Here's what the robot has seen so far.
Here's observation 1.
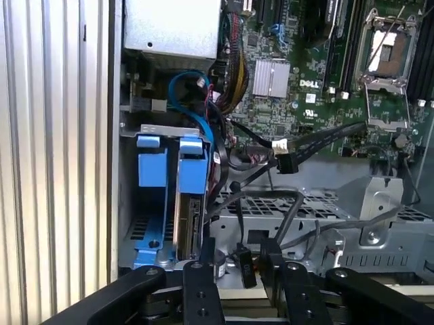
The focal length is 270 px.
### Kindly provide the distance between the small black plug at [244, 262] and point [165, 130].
Approximately 0.109 meters.

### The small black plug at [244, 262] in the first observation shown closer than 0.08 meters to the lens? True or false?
False

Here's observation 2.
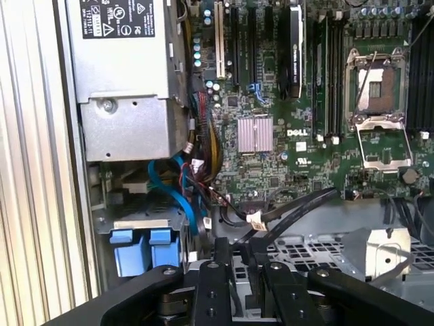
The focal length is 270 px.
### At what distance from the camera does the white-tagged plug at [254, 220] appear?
I'd say 0.232 meters.

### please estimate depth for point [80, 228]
Its depth is about 0.211 meters.

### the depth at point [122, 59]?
Its depth is about 0.186 meters.

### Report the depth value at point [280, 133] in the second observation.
It's about 0.341 meters away.

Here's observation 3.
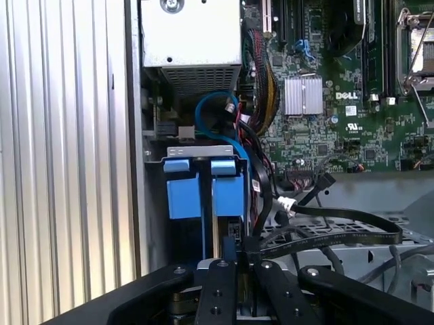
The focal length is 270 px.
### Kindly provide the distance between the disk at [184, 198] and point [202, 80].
0.088 meters

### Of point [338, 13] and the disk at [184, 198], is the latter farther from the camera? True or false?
False

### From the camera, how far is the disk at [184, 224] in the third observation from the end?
0.214 meters from the camera.

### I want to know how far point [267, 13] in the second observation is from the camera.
It's about 0.315 meters away.

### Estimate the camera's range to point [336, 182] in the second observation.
Estimated at 0.354 meters.

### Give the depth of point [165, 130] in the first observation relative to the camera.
The camera is 0.201 meters from point [165, 130] in the first observation.

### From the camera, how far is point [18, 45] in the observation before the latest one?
About 0.338 meters from the camera.

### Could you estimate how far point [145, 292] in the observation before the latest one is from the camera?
It's about 0.097 meters away.

